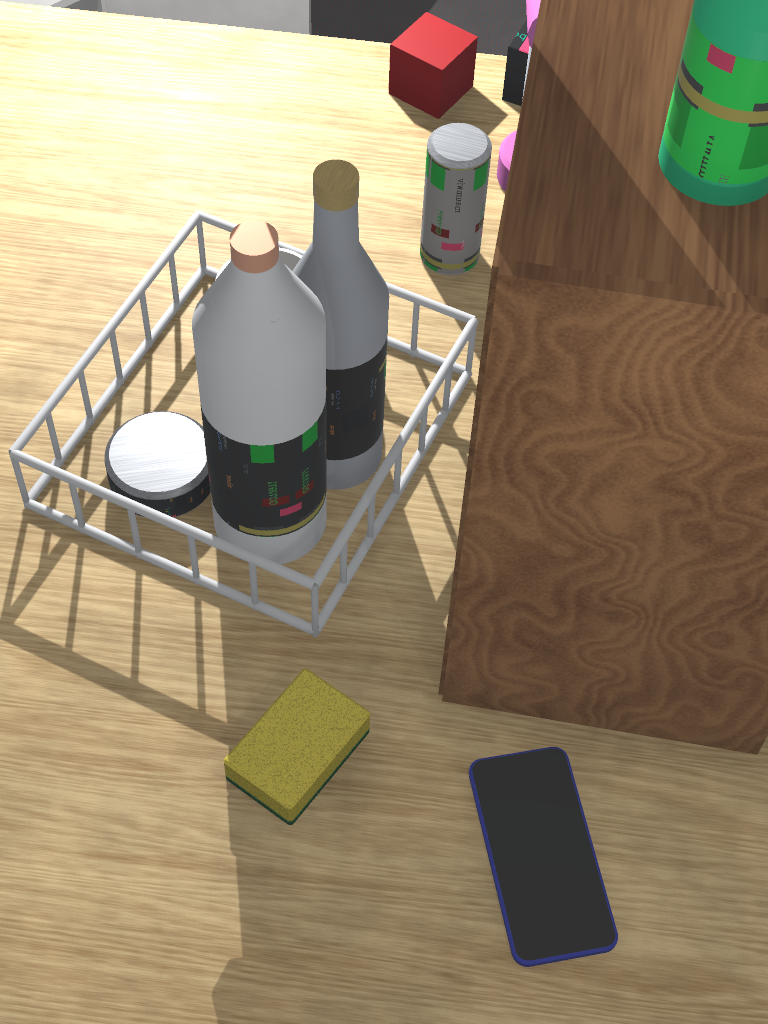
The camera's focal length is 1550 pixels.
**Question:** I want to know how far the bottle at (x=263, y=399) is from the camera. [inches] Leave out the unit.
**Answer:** 40.0

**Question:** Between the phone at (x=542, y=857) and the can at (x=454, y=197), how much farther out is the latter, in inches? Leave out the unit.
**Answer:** 8.8

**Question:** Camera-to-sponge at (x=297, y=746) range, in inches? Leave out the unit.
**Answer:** 42.1

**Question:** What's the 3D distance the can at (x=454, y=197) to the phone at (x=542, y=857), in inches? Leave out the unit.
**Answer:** 21.5

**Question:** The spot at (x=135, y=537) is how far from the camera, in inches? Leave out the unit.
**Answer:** 45.7

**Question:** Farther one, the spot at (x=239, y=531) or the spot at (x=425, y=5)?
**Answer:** spot at (x=425, y=5)

